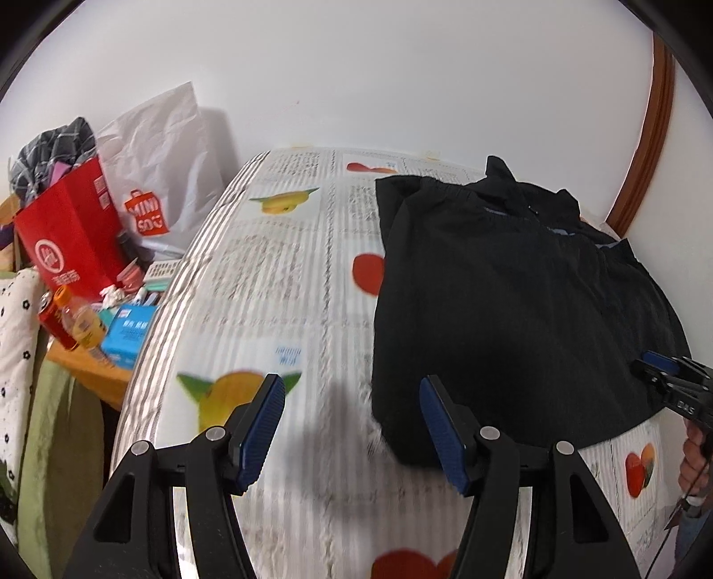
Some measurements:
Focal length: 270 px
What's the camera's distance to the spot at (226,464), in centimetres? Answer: ~6.3 cm
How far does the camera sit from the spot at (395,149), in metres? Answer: ~0.442 m
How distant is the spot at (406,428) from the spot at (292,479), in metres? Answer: ~0.070 m
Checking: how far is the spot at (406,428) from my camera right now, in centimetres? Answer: ~14.6 cm
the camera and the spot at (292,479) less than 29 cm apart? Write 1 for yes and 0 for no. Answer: 1
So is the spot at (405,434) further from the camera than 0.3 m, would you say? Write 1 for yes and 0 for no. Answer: 0
